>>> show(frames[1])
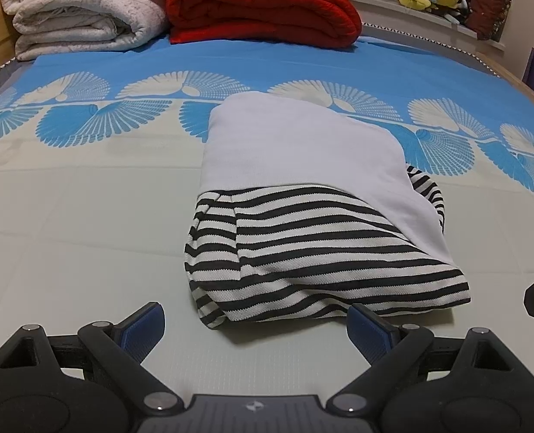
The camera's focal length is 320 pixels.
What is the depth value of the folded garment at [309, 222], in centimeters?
Depth: 26.6 centimeters.
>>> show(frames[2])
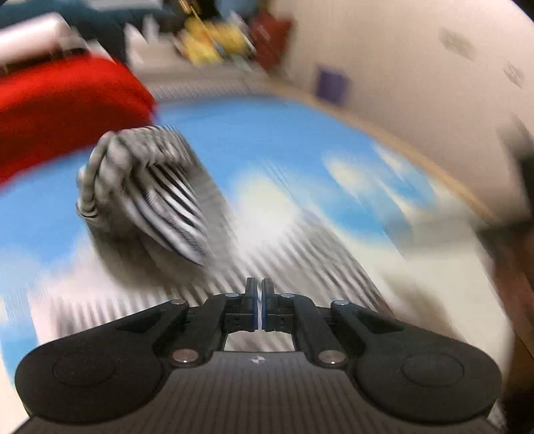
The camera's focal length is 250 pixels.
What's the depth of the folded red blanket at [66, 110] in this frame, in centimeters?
Estimated at 37.1 centimeters.
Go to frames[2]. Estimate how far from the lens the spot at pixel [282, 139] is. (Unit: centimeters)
The spot at pixel [282, 139] sits about 71.2 centimeters away.
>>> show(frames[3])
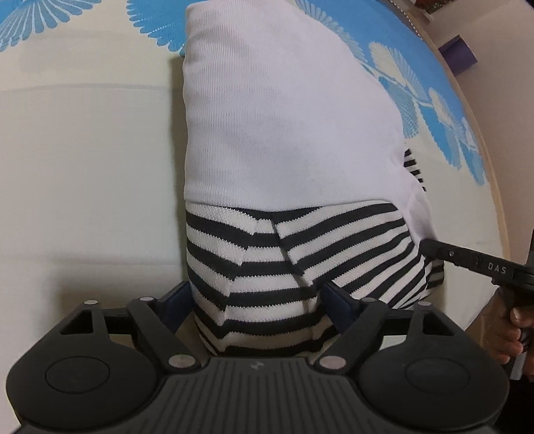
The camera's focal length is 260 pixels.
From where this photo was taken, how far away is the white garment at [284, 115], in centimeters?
Somewhere near 13.0 centimeters.
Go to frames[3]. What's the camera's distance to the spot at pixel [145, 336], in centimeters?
I'd say 6.6 centimeters.
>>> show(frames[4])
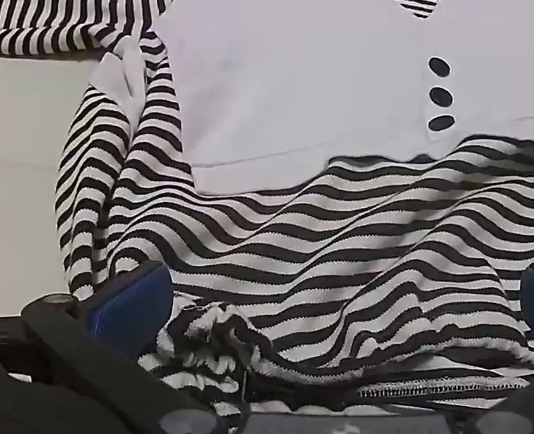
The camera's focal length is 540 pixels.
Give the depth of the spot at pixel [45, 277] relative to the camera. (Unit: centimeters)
Close to 30.3 centimeters.
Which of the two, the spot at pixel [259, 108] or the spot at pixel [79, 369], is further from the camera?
I'd go with the spot at pixel [259, 108].
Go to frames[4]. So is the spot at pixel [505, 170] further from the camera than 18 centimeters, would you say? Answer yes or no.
Yes
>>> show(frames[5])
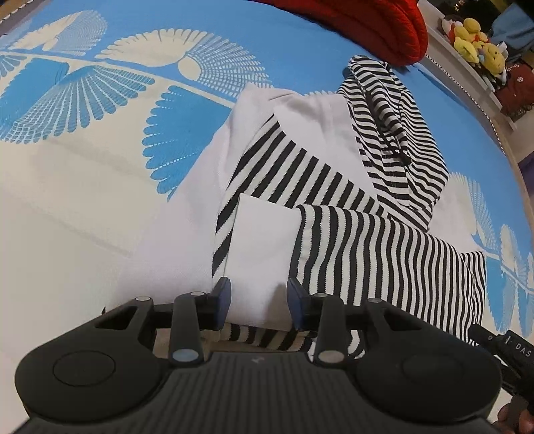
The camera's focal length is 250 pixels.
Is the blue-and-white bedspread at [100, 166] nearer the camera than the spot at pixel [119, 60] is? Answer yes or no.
Yes
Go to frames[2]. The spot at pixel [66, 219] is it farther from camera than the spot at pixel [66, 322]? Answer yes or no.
Yes
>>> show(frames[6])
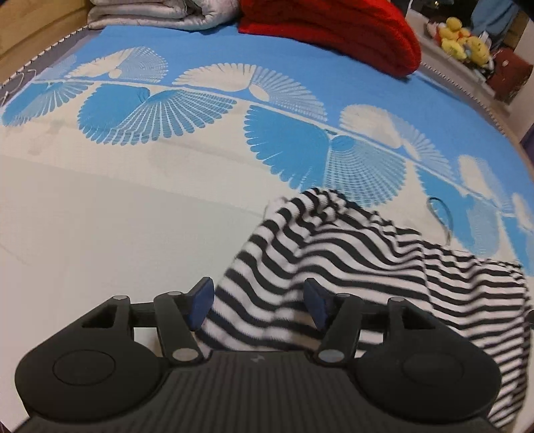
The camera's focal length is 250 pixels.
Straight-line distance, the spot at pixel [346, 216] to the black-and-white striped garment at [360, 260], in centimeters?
Straight line: 4.2 centimeters.
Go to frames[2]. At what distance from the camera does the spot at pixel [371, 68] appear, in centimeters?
Around 106.9 centimeters.
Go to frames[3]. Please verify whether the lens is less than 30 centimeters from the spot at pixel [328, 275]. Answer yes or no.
Yes
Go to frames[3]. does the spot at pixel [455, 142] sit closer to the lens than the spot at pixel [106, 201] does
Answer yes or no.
No
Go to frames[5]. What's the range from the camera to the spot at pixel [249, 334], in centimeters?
It's about 16.6 centimeters away.
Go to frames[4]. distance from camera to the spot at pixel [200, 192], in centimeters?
That's 32.9 centimeters.
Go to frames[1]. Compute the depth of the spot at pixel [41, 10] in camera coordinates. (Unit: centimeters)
65.0 centimeters or so.
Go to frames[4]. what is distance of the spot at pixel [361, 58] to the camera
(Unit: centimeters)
Roughly 43.3 centimeters.
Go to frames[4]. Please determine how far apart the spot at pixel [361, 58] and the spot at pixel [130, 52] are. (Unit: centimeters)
About 19.3 centimeters.
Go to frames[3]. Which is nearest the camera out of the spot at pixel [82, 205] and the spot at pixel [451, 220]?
The spot at pixel [82, 205], by the look of it.
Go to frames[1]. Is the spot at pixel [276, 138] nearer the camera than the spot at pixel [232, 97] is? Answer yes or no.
Yes
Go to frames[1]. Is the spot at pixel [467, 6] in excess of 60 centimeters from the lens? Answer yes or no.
Yes
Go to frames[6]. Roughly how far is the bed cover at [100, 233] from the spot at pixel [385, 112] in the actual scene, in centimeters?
About 54.2 centimeters, straight-line.
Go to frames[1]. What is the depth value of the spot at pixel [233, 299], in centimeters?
22.9 centimeters, roughly.
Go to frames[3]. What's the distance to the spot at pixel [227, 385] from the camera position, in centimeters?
Roughly 5.0 centimeters.
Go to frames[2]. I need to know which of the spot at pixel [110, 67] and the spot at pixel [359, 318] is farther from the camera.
The farther one is the spot at pixel [110, 67].
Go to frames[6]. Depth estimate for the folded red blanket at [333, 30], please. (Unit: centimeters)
Roughly 51.6 centimeters.
